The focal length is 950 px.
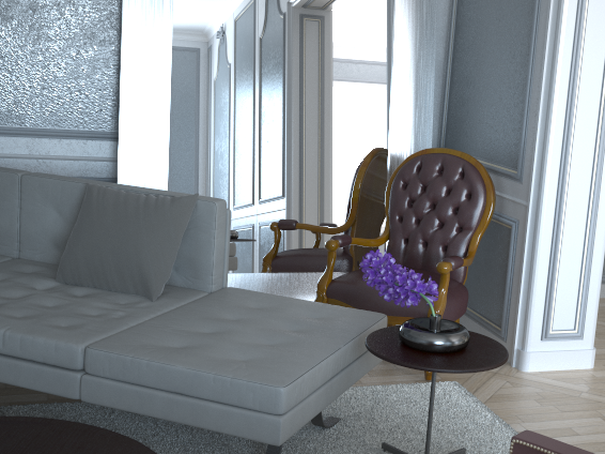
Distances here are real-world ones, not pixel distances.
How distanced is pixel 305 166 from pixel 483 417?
1.48 m

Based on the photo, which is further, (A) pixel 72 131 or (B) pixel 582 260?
(A) pixel 72 131

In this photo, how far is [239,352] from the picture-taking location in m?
2.66

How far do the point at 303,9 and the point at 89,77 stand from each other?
95 centimetres

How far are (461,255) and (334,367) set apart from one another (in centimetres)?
131

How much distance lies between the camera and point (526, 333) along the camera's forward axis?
12.2 feet

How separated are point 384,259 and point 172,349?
688 mm

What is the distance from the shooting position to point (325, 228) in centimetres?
426

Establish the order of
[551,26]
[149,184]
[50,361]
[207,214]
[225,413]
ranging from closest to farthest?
[225,413], [50,361], [207,214], [551,26], [149,184]

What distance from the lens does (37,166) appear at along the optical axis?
4.07m

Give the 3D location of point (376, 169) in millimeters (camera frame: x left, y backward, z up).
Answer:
(-339, -4307, 261)

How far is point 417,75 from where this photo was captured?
4308 mm

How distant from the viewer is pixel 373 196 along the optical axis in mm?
4314

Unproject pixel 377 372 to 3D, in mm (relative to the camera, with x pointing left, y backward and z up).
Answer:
(-291, -3650, -555)

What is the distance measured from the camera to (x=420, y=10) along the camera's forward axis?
4284 millimetres

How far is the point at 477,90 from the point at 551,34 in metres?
0.63

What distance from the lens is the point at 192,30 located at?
159 inches

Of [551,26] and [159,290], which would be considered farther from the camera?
[551,26]

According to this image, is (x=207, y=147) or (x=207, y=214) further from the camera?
(x=207, y=147)

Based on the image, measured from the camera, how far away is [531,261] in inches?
145

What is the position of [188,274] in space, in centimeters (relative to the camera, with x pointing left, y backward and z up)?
(38, -328, -16)

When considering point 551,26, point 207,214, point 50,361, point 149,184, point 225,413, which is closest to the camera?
point 225,413

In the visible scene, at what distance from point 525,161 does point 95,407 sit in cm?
185
